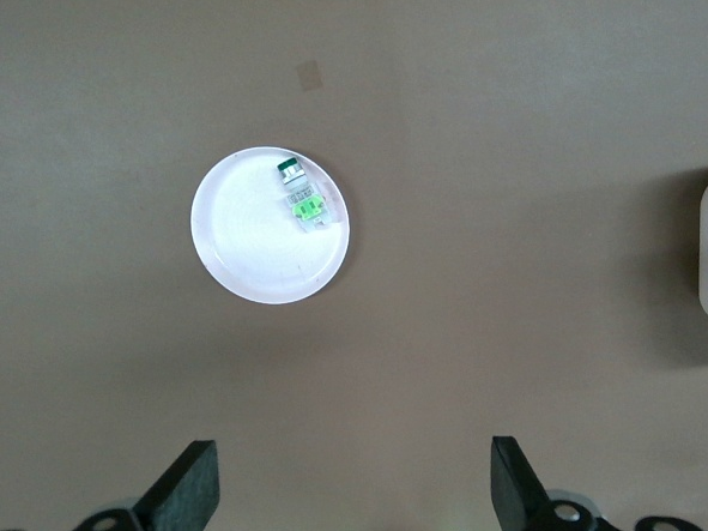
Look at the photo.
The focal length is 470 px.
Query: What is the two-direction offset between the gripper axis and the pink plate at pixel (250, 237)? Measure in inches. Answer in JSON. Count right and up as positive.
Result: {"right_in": -6.1, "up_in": 2.7}
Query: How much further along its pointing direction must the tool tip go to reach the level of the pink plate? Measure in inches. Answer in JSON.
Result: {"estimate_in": 15.8}
